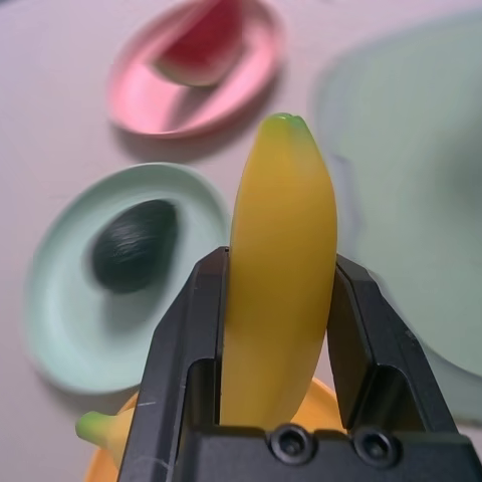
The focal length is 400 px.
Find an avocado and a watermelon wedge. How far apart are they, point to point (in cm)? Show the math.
Avocado: at (134, 246), depth: about 30.8 cm
Watermelon wedge: at (205, 49), depth: about 38.7 cm
Gap in the image plane: about 19.9 cm
Depth gap = 38.7 - 30.8 = 7.9 cm
Distance = sqrt(gap in the image plane^2 + depth gap^2) = sqrt(19.9^2 + 7.9^2) = 21.4 cm
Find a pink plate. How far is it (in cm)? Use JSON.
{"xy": [152, 105], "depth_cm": 41.8}
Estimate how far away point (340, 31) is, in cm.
38.3
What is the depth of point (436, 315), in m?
0.240
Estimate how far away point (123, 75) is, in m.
0.438
